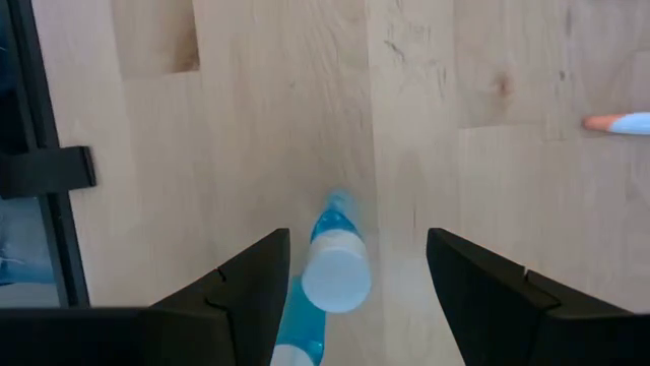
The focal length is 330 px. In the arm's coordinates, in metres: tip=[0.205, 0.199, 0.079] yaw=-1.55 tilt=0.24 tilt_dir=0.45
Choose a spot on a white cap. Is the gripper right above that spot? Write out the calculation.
White cap: pixel (337, 276)
Going straight down, the gripper lands at: (358, 227)
Offset right in the picture ≈ -0.006 m
Offset up in the picture ≈ -0.015 m
Picture right, in the arm's axes = (cos(yaw), sin(yaw)) = (cos(-1.55), sin(-1.55)) = (0.021, -1.000)
Picture up, in the arm's axes = (-sin(yaw), cos(yaw)) = (1.000, 0.021)
Move = offset right × picture right + offset up × picture up = -0.006 × (0.021, -1.000) + (-0.015) × (1.000, 0.021) = (-0.015, 0.006) m
Target = tip + move = (0.205, 0.199) + (-0.015, 0.006) = (0.190, 0.205) m
Distance to move = √((-0.015)² + 0.006²) = 0.016 m
Lined up (within 0.02 m)? 0.016 < 0.02, so yes
